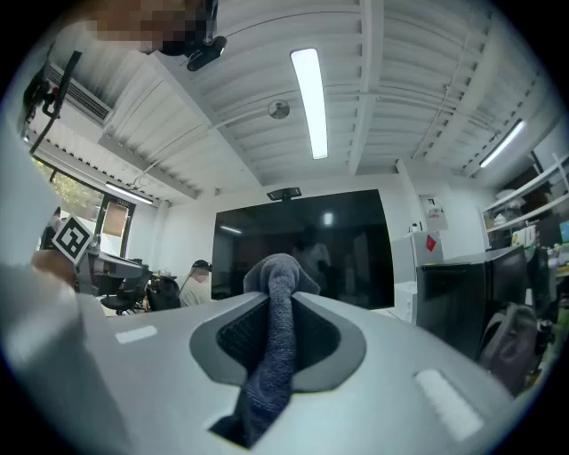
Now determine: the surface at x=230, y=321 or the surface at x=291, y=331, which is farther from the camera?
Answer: the surface at x=291, y=331
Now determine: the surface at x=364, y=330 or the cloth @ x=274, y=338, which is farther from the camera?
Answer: the cloth @ x=274, y=338
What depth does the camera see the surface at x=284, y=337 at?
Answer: 7.6 centimetres
